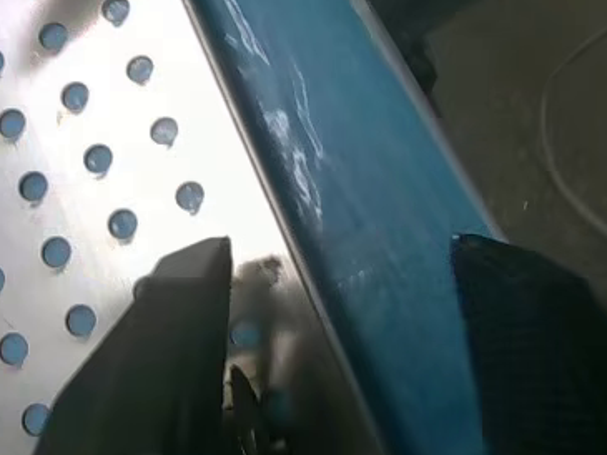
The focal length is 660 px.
The spot at pixel (54, 195) has a depth from the camera of 13.5 centimetres.
Relative to the camera, the spot at pixel (320, 409) sits at a depth of 12.2 centimetres.
The distance between the lens and the spot at pixel (200, 78) is 13.8 centimetres.
The distance between the lens and the spot at pixel (70, 422) is 6.7 centimetres.
Judging by eye, the spot at pixel (195, 354) is 7.4 centimetres from the camera.
Looking through the camera, the spot at pixel (448, 220) is about 13.6 centimetres away.
